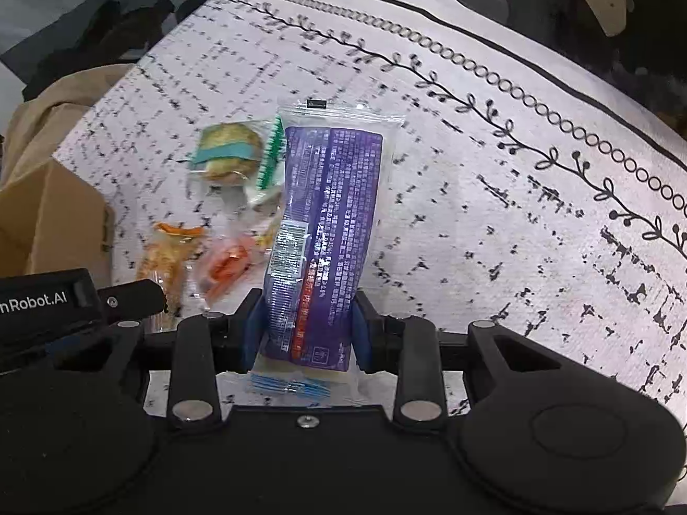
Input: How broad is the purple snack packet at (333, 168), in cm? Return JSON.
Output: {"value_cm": 3.3}
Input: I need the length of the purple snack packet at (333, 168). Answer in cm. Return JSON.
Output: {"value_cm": 8.9}
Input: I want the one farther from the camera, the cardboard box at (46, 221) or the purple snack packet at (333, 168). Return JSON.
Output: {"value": "cardboard box"}
